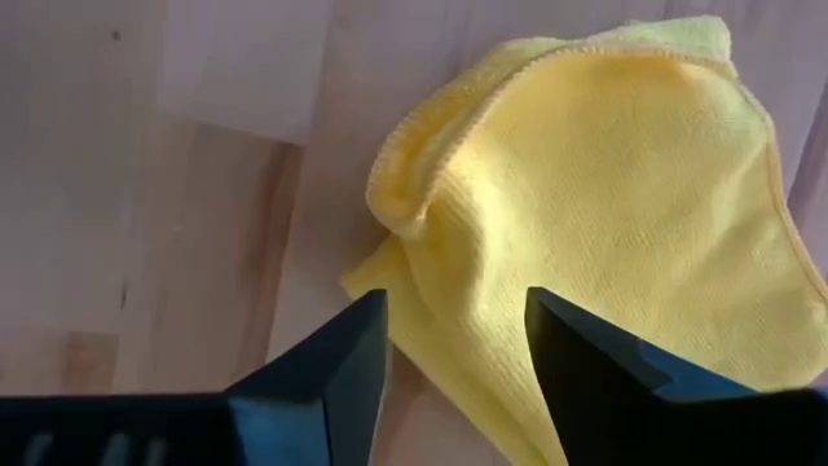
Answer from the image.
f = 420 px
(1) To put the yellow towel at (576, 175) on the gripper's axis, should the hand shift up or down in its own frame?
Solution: up
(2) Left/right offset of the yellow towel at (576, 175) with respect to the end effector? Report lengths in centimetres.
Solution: 5.0 cm to the right
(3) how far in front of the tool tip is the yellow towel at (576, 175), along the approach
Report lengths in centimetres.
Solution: 6.3 cm
